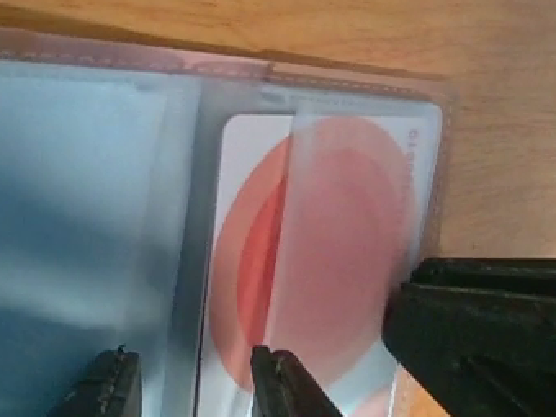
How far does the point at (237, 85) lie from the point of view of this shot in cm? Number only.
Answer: 10.6
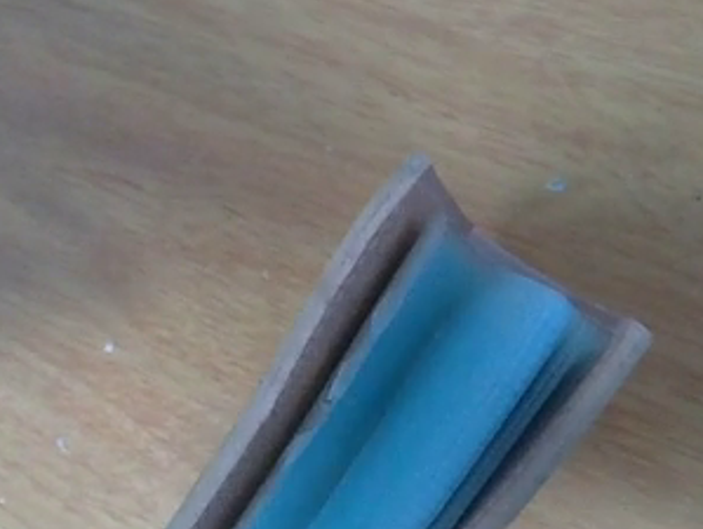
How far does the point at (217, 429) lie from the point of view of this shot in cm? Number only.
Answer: 21.9
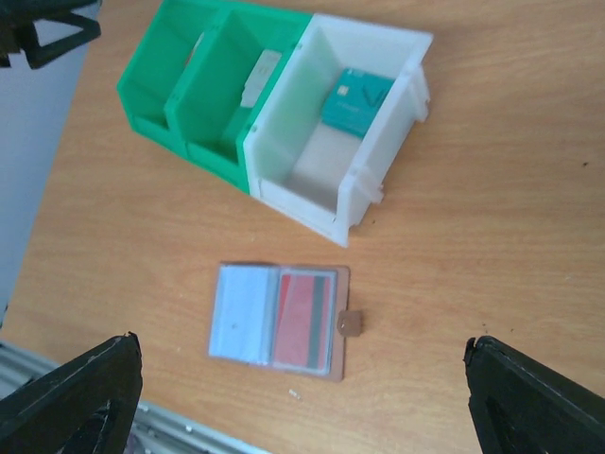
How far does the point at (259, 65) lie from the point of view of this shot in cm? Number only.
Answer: 45.4
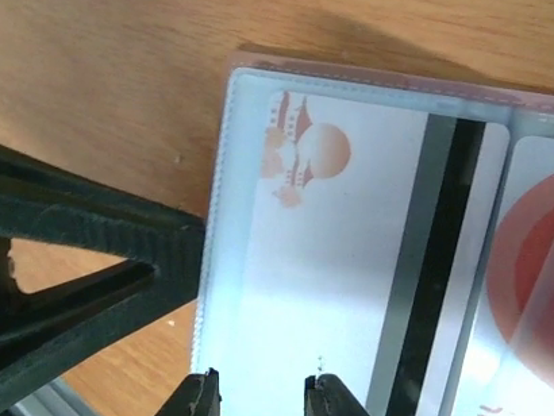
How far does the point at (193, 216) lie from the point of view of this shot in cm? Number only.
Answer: 15.0
